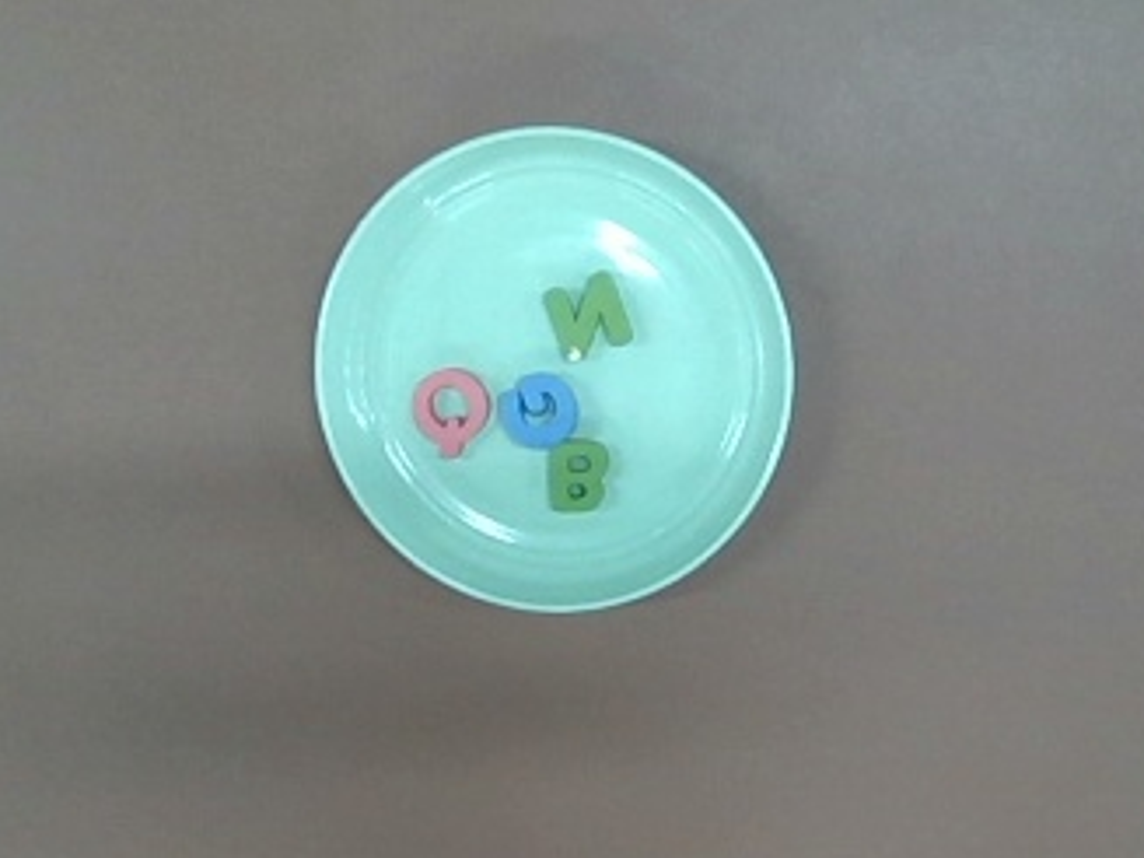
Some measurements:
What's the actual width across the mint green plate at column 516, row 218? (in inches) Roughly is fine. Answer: 8
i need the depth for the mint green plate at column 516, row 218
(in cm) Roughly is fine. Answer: 56
